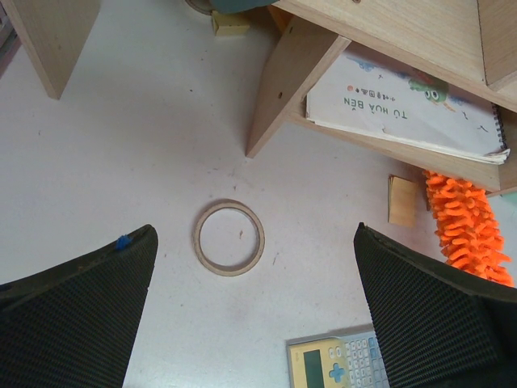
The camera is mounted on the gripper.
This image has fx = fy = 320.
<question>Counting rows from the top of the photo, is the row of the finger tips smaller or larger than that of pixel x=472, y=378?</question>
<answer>The row number is smaller for the finger tips.</answer>
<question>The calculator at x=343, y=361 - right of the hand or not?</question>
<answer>yes</answer>
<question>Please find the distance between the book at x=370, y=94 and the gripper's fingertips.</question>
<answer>The book at x=370, y=94 is 28.4 cm away.</answer>
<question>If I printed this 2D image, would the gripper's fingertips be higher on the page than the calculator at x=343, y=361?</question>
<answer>Yes.</answer>
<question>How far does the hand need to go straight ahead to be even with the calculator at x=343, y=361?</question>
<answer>I'd say 0.8 cm.</answer>
